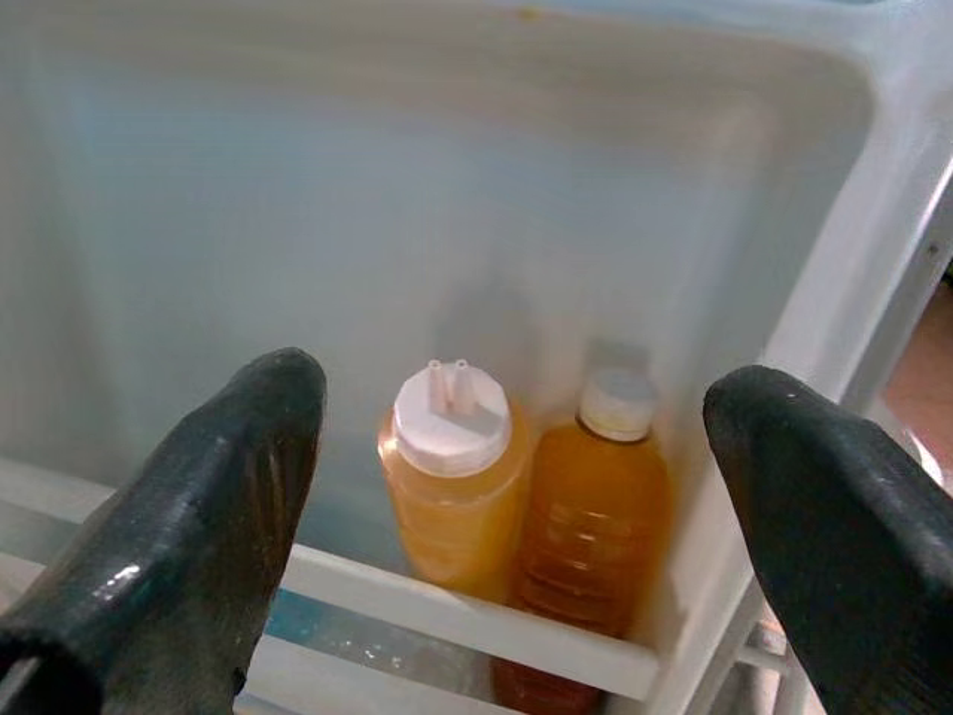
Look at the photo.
[INFO] the white nozzle cap at <450, 423> grasp width: 40 mm
[INFO] d(the plain white cap at <618, 404>, the white nozzle cap at <450, 423>): 64 mm
[INFO] the plain white cap at <618, 404> distance from lens: 220 mm
[INFO] depth at the white nozzle cap at <450, 423>: 204 mm
